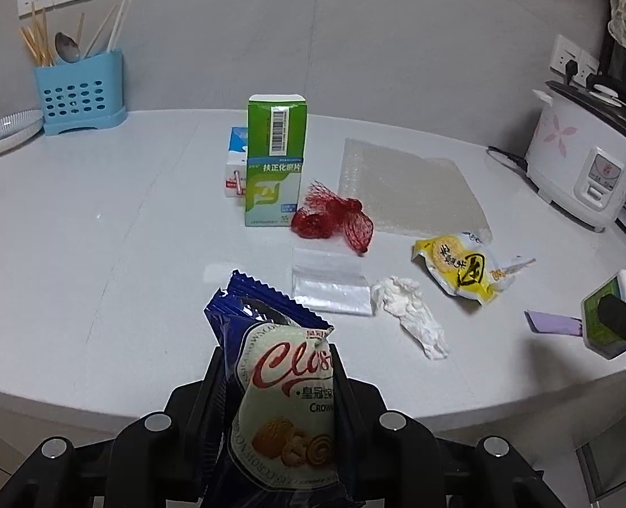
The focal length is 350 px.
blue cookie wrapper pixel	column 277, row 442
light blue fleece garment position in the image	not in view
